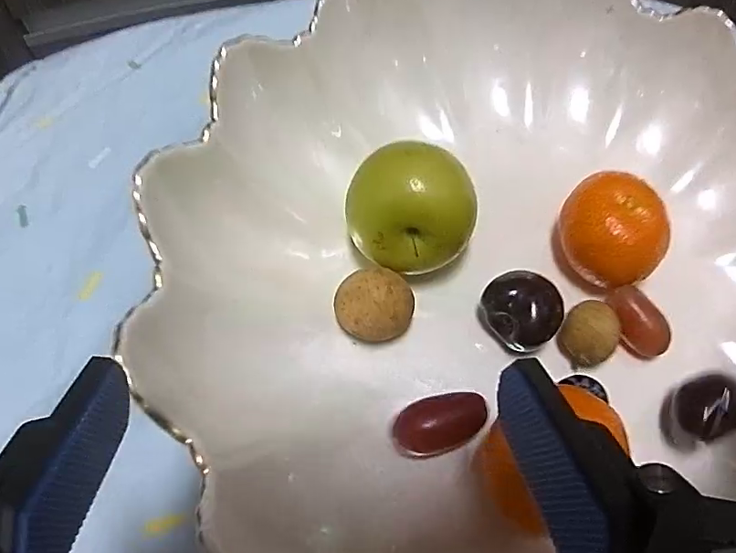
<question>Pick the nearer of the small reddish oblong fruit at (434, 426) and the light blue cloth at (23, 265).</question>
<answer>the small reddish oblong fruit</answer>
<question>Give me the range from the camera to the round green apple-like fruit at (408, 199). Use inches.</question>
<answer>around 7.4 in</answer>
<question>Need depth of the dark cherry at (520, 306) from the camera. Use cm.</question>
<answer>around 18.2 cm</answer>
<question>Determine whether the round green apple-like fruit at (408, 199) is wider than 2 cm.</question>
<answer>yes</answer>
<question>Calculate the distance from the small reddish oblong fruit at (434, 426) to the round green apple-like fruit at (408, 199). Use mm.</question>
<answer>around 76 mm</answer>
